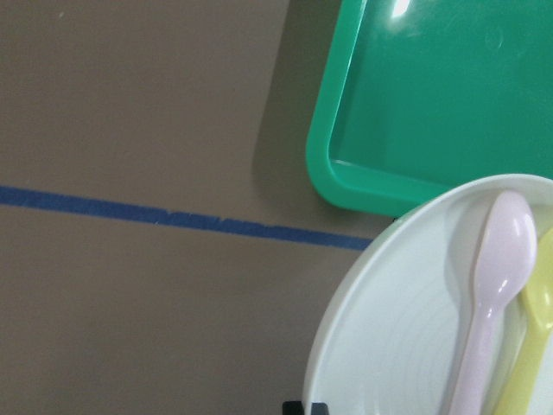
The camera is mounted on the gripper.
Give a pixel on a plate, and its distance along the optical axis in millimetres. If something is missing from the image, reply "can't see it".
column 397, row 328, 168 mm

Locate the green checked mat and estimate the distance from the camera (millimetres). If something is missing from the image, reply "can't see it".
can't see it

